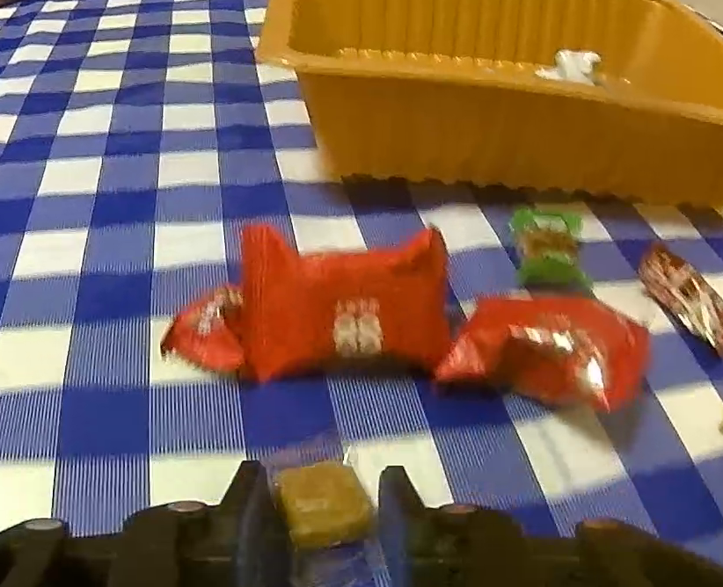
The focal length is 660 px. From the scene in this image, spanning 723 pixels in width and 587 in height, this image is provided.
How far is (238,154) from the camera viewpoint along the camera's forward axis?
0.970 feet

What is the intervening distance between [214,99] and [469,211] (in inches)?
6.10

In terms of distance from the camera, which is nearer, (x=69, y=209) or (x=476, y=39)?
(x=69, y=209)

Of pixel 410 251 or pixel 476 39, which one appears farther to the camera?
pixel 476 39

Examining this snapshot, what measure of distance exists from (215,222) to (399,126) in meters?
0.084

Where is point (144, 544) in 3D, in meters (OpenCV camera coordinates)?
(-0.030, 0.035, 0.083)

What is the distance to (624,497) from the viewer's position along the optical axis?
175 mm

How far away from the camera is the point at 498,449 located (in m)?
0.186

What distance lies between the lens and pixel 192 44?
1.303 ft

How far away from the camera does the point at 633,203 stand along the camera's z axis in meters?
0.296

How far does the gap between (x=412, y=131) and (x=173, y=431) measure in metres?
0.154

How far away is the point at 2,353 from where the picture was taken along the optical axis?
0.191m

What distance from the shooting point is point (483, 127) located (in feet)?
0.852

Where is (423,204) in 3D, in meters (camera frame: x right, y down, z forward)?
(0.026, -0.038, 0.278)

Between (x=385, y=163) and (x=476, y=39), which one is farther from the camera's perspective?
(x=476, y=39)

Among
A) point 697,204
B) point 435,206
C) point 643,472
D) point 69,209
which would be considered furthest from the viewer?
point 697,204

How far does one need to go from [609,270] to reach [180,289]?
0.167m

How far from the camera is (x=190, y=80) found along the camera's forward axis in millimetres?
355

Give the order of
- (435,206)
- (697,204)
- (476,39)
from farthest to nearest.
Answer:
(476,39), (697,204), (435,206)

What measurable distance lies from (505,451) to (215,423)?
85mm

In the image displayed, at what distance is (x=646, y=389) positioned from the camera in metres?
0.207

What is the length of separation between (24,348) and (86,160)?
119 millimetres

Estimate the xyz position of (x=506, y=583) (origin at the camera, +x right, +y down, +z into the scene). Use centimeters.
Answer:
(1.9, 3.7, 7.7)
